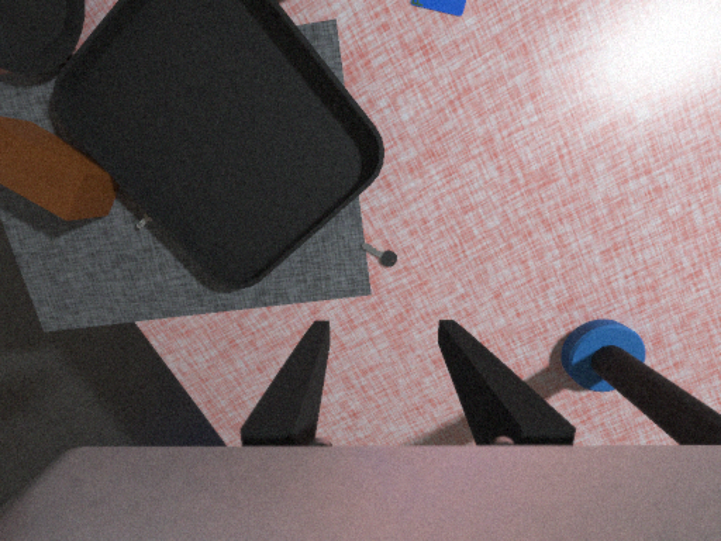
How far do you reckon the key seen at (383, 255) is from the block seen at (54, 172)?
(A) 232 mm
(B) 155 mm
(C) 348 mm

C

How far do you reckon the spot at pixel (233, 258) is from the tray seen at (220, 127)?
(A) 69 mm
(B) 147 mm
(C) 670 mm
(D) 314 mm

B

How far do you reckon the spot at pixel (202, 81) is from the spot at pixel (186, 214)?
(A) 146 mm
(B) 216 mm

A

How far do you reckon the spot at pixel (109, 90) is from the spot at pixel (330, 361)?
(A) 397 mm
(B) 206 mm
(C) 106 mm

A

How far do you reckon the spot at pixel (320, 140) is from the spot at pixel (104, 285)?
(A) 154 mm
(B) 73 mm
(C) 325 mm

C

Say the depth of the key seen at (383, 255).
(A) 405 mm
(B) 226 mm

A

